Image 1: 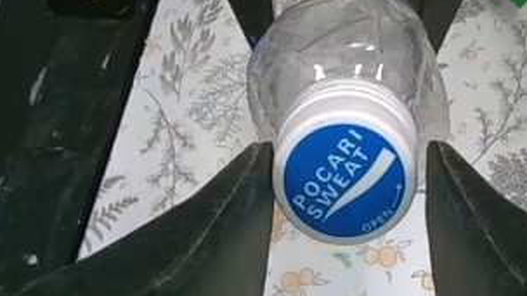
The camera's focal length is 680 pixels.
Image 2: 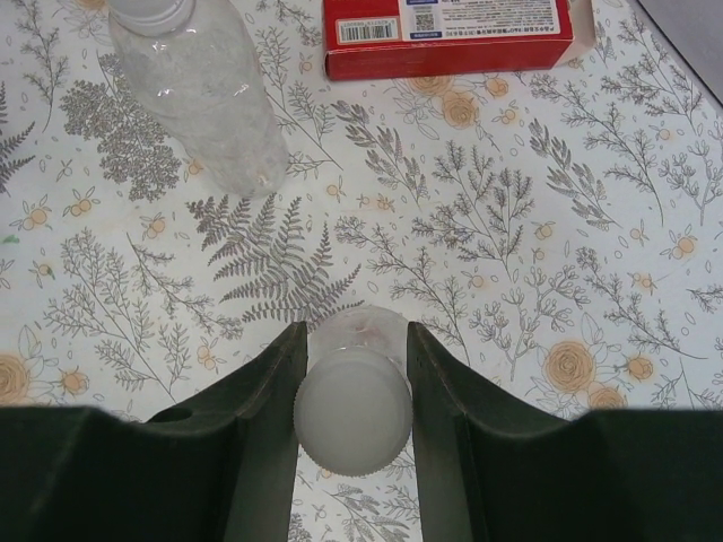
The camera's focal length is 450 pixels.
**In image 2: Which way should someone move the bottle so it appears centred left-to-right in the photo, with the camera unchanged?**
right

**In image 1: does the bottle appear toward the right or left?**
right

